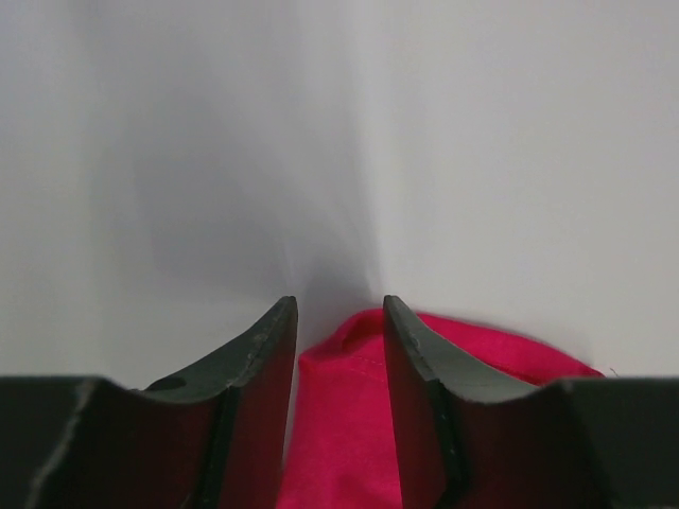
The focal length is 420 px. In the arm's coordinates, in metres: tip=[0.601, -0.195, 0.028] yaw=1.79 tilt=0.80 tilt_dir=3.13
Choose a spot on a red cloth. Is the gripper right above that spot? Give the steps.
Red cloth: at (341, 467)
Where the gripper would land: (326, 298)
Error right in the picture ≈ 0.004 m
Error up in the picture ≈ -0.068 m
Picture right, in the arm's axes = (cos(yaw), sin(yaw)) = (cos(1.79), sin(1.79)) = (-0.217, 0.976)
Picture up, in the arm's axes = (-sin(yaw), cos(yaw)) = (-0.976, -0.217)
Move = error right × picture right + error up × picture up = 0.004 × (-0.217, 0.976) + (-0.068) × (-0.976, -0.217) = (0.066, 0.019) m
New position = tip + move = (0.601, -0.195) + (0.066, 0.019) = (0.667, -0.176) m
Length of the move = √(0.066² + 0.019²) = 0.069 m
Lined up (within 0.02 m)? 0.069 ≥ 0.02, so no
